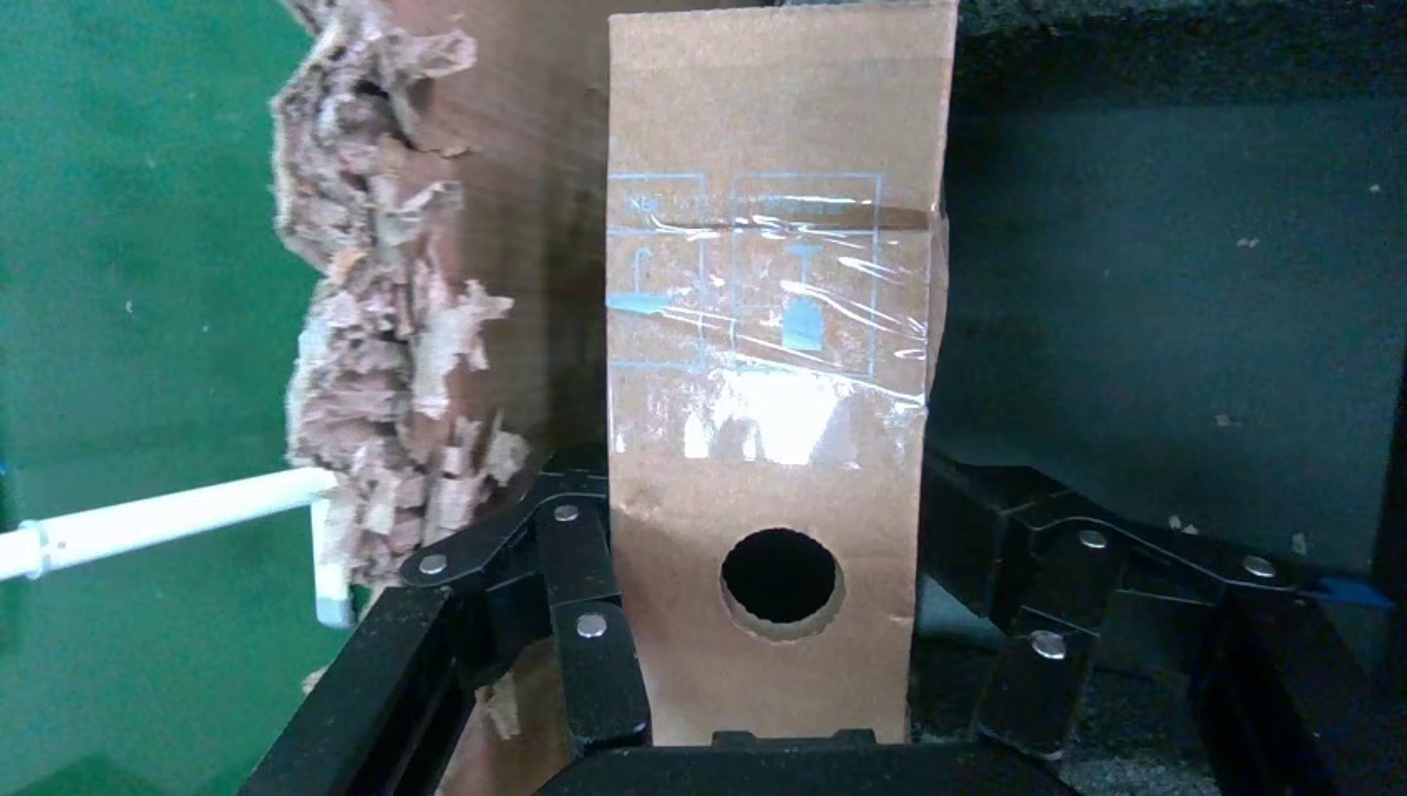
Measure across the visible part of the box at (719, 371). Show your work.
Actual size ~ 5.4 cm
Edge pixels: (606, 369), (931, 375)
Size in pixels = sqrt((931 - 606)**2 + (375 - 369)**2) = 325 px
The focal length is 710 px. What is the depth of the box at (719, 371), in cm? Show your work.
Distance from the camera = focal length * actual size / size in pixels = 710 * 5.4 / 325 = 11.8 cm
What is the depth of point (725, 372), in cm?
11.9
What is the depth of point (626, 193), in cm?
11.9
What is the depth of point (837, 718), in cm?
12.3
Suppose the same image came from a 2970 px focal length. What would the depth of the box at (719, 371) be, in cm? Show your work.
Distance from the camera = focal length * actual size / size in pixels = 2970 * 5.4 / 325 = 49.3 cm
